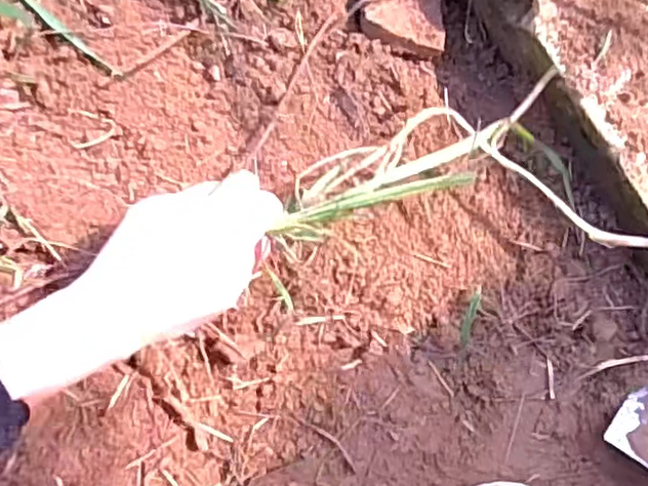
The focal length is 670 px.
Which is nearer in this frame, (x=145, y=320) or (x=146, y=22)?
(x=145, y=320)

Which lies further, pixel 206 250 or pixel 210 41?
pixel 210 41

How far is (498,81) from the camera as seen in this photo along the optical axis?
0.505 metres

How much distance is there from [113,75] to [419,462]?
348 mm

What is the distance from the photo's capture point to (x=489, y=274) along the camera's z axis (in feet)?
1.614

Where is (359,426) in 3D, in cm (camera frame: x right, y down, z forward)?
(2.7, 13.4, 48.8)

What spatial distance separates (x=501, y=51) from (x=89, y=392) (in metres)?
0.382

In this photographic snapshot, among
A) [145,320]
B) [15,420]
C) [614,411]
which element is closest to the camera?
[15,420]

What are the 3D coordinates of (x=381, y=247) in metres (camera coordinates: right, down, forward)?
(0.043, 0.003, 0.486)

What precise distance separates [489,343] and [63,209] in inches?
12.09

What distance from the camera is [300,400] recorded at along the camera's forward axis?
48.6cm

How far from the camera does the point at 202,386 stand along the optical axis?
488 mm

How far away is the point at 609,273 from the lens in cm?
48.4

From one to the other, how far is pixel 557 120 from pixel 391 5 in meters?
0.145

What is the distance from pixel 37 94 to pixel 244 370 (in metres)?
0.232

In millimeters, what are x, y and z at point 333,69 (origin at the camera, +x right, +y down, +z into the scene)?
(9, -123, 486)

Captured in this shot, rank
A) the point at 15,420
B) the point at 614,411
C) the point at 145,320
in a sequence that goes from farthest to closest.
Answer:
1. the point at 614,411
2. the point at 145,320
3. the point at 15,420

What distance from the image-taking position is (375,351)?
486mm

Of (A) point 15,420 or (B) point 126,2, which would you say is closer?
(A) point 15,420

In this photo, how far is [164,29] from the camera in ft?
1.648

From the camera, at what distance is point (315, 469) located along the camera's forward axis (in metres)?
0.485

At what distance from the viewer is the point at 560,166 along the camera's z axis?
48.0 cm

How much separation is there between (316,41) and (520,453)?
33.3 centimetres
